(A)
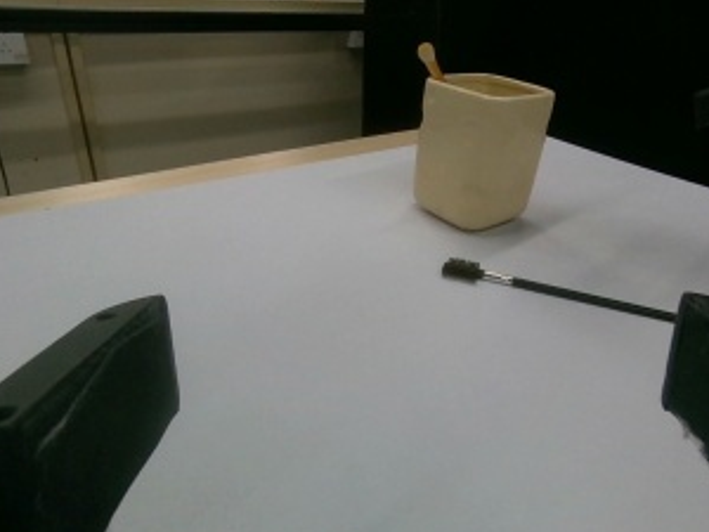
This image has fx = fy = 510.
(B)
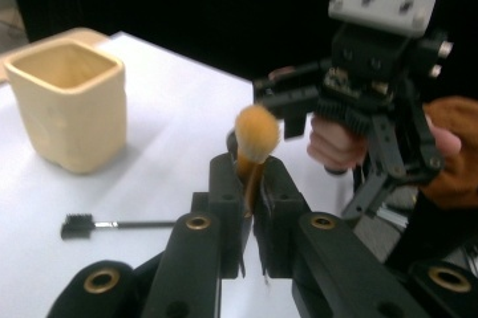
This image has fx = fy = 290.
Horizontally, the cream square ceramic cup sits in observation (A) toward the right.
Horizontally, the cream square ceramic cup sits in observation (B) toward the left.
